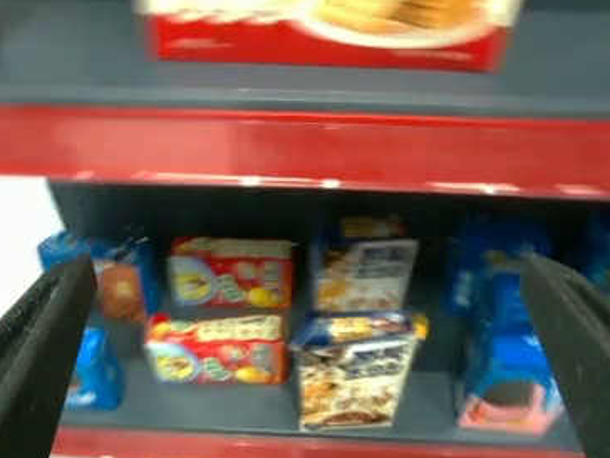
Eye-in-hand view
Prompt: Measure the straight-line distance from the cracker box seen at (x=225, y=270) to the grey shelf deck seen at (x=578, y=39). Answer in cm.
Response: 42.1

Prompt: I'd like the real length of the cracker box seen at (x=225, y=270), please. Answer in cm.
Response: 14.7

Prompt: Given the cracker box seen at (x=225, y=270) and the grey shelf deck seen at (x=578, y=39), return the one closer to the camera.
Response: grey shelf deck

